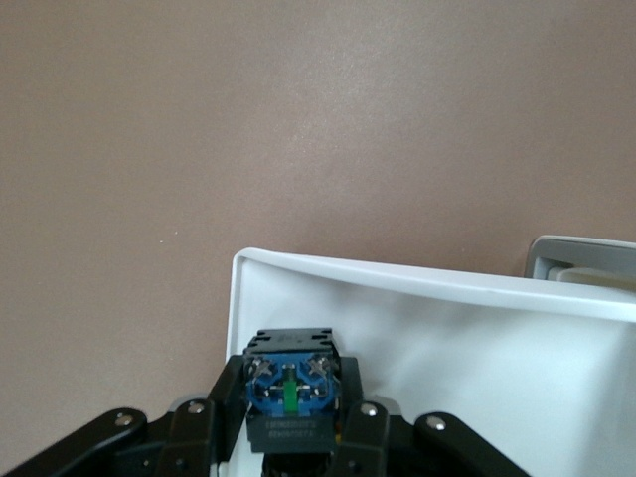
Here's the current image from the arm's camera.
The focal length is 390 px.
- camera to the spot at (398, 425) distance pls
A rough figure will do.
- It's 5 inches away.
- Is distance camera to the spot at (558, 267) smaller than 3 inches? Reply YES or NO.
- NO.
- Guess how far the spot at (90, 76) is from the lens. A rough figure will do.
- Roughly 10 inches.
- distance camera the spot at (531, 272)
A rough figure will do.
- 9 inches or so.
- What depth does the camera see the spot at (263, 202) at? A rough figure will do.
- Estimated at 10 inches.
- So how far is the spot at (531, 272) from the spot at (558, 267)? A rough figure will do.
- Estimated: 1 inch.
- Give me the range from the camera to the spot at (500, 142). A rough figure will do.
- The depth is 9 inches.
- From the camera, how far is the spot at (591, 268)? A rough figure will do.
- Close to 7 inches.
